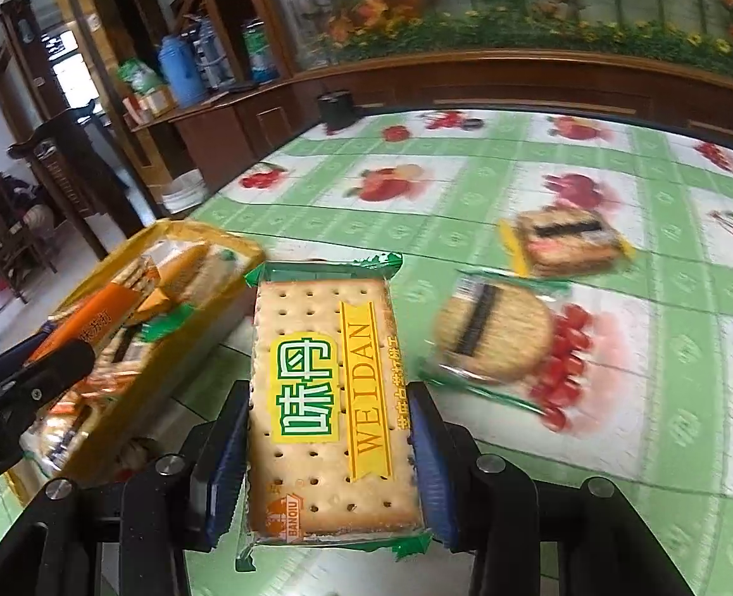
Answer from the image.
Compared with the green-edged WEIDAN cracker pack seen at (326, 392), is the spot at pixel (266, 80) farther from the camera?
A. Yes
B. No
Answer: A.
Compared with the tray seen at (184, 234), is the square biscuit pack seen at (564, 240) farther from the camera?
A. No
B. Yes
Answer: A.
Compared with the round biscuit pack seen at (494, 329), is the black cup seen at (336, 110) farther from the camera?
A. Yes
B. No
Answer: A.
Compared with the spot at pixel (528, 485), is the spot at pixel (162, 215) farther from the camera?
A. Yes
B. No
Answer: A.
Compared with the spot at pixel (101, 191), is the spot at pixel (275, 555) farther from the camera?
A. No
B. Yes
Answer: A.
Give me the range from the camera to the spot at pixel (283, 96).
A. 71 cm
B. 37 cm
C. 136 cm
D. 261 cm
Answer: C.
What's the distance between the tray seen at (184, 234) and the square biscuit pack seen at (564, 240)?
A. 36 cm
B. 17 cm
C. 79 cm
Answer: A.
Can you tell how far the spot at pixel (209, 28) is from the camera?
A. 259 cm
B. 182 cm
C. 90 cm
D. 128 cm
Answer: D.
